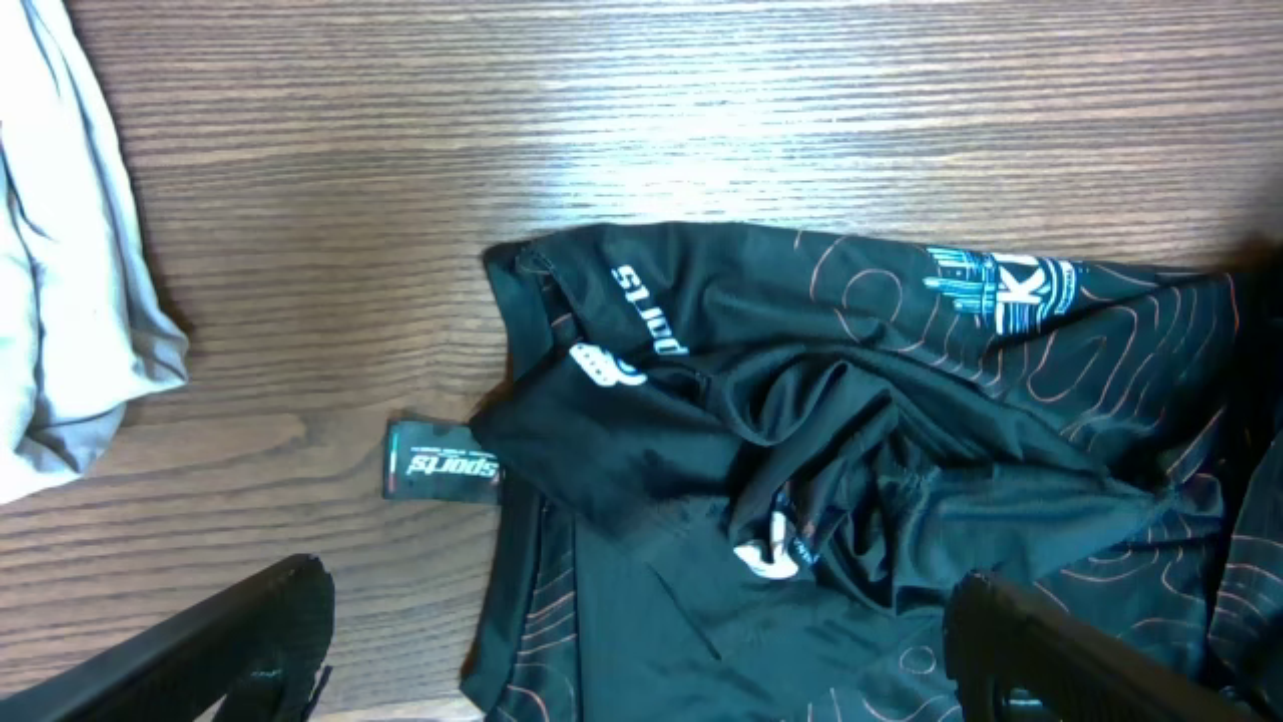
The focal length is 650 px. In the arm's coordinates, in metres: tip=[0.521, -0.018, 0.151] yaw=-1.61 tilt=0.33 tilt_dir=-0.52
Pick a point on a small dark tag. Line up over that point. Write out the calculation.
Small dark tag: pixel (444, 470)
Where the gripper would land: (577, 392)
Gap right in the image ≈ -0.050 m
Gap up in the image ≈ -0.030 m
Image right, in the arm's axes = (cos(yaw), sin(yaw)) = (cos(-1.61), sin(-1.61)) = (-0.039, -0.999)
Image up, in the arm's axes = (-sin(yaw), cos(yaw)) = (0.999, -0.039)
Move = gap right × image right + gap up × image up = -0.050 × (-0.039, -0.999) + (-0.030) × (0.999, -0.039) = (-0.028, 0.051) m
Target = tip + move = (0.521, -0.018) + (-0.028, 0.051) = (0.493, 0.033) m
Length of the move = √((-0.028)² + 0.051²) = 0.058 m
Lined up before the move (within 0.02 m)? 0.058 ≥ 0.02, so no
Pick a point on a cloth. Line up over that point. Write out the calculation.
Cloth: pixel (91, 339)
Where the gripper would land: (577, 392)
Gap right in the image ≈ -0.143 m
Gap up in the image ≈ 0.024 m
Image right, in the arm's axes = (cos(yaw), sin(yaw)) = (cos(-1.61), sin(-1.61)) = (-0.039, -0.999)
Image up, in the arm's axes = (-sin(yaw), cos(yaw)) = (0.999, -0.039)
Move = gap right × image right + gap up × image up = -0.143 × (-0.039, -0.999) + 0.024 × (0.999, -0.039) = (0.030, 0.142) m
Target = tip + move = (0.521, -0.018) + (0.030, 0.142) = (0.551, 0.124) m
Length of the move = √(0.030² + 0.142²) = 0.145 m
Lined up before the move (within 0.02 m)? 0.145 ≥ 0.02, so no
